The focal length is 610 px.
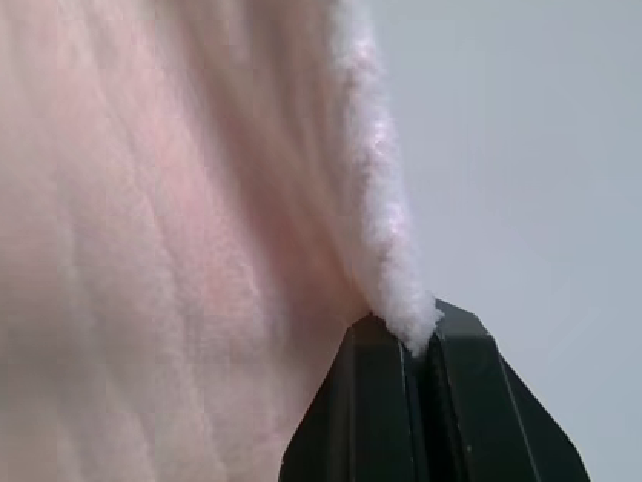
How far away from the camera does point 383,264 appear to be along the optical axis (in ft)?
0.272

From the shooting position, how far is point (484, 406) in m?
0.067

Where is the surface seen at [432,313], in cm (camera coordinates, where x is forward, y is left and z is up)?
(7.9, -1.5, -1.0)

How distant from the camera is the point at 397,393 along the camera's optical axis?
0.070m

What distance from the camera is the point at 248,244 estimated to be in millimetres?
109

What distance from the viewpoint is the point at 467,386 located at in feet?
0.227

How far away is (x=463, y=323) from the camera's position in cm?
7.9

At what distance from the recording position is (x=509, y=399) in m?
0.068

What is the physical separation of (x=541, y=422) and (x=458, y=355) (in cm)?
1.2

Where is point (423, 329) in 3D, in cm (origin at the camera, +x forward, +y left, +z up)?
(7.8, -1.3, -1.2)

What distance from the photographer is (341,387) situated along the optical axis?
7.2 cm

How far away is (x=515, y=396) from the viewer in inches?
2.72

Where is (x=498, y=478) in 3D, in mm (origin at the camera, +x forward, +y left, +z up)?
(60, -18, -24)
